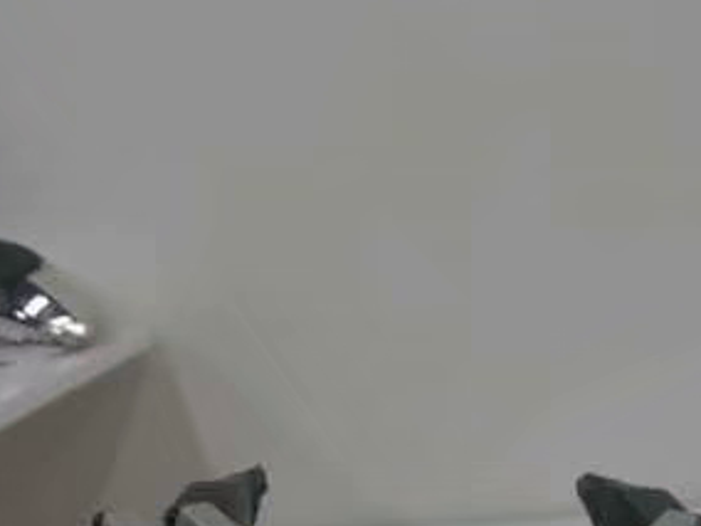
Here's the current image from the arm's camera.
Q1. distance camera the surface at x=546, y=48
I need it in centimetres. Format: JSON
A1. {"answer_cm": 66.6}

Q2. What's the spatial distance between the surface at x=317, y=80 and the surface at x=502, y=245 (centimetres)? Format: JSON
A2. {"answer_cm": 21.3}

Q3. If I'm looking through this camera, how far away is the surface at x=689, y=87 (centimetres)? Format: JSON
A3. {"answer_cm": 64.7}

Q4. Based on this photo, what's the distance between the surface at x=297, y=430 and the surface at x=280, y=216 (centimetres)? Format: JSON
A4. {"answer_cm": 19.6}

Q5. distance from the surface at x=546, y=48 to the surface at x=689, y=87 (centimetres)? Format: JSON
A5. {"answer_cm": 12.0}

Q6. Quick sanity check: the surface at x=297, y=430 more than 100cm out from the camera? Format: JSON
A6. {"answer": false}

